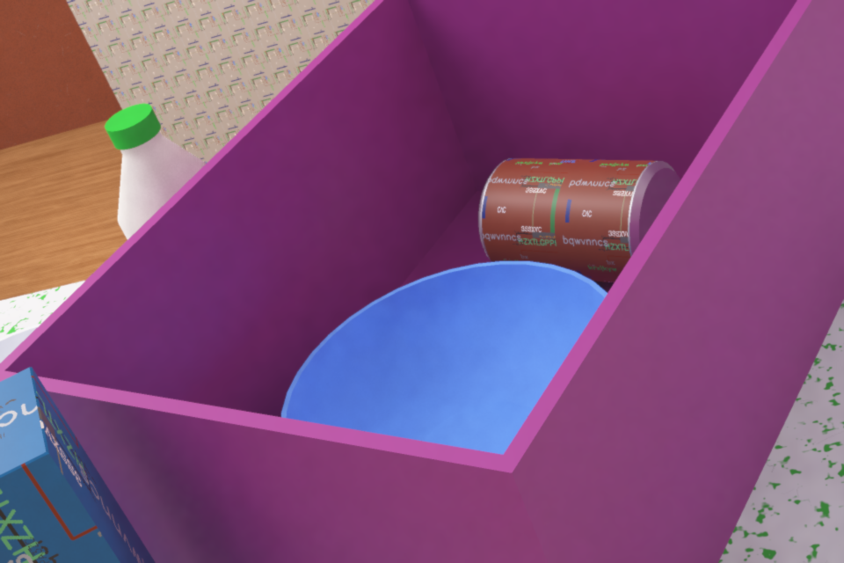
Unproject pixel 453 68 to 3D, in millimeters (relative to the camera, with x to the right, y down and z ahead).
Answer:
(21, -144, 916)

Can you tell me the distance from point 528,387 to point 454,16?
0.859 feet

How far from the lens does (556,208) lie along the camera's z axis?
806mm

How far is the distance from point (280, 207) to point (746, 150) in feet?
0.966

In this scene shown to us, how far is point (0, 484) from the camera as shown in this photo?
53.4 cm

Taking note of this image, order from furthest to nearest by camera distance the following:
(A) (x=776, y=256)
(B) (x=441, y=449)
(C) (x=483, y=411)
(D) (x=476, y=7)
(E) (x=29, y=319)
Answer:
(E) (x=29, y=319)
(D) (x=476, y=7)
(C) (x=483, y=411)
(A) (x=776, y=256)
(B) (x=441, y=449)

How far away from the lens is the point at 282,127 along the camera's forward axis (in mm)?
807

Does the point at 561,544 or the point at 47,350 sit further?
the point at 47,350

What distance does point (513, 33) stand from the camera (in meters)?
0.871

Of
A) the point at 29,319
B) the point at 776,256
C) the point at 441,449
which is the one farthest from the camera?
the point at 29,319

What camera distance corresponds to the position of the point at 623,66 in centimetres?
84.4

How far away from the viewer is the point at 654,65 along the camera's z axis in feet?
2.728

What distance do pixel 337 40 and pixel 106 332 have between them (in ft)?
0.832

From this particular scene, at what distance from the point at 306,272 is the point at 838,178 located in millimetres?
316

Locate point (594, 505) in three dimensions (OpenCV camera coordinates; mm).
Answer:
(68, 88, 535)

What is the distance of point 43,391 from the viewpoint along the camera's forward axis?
1.939 feet

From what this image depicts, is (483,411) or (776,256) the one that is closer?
(776,256)

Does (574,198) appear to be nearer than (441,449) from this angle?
No

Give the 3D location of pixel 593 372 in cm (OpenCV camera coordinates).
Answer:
(6.7, 3.5, 52.7)

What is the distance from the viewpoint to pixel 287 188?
0.814m

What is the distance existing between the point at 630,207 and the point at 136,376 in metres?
0.292

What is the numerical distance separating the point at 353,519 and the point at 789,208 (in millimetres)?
280

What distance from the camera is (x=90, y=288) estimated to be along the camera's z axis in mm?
696
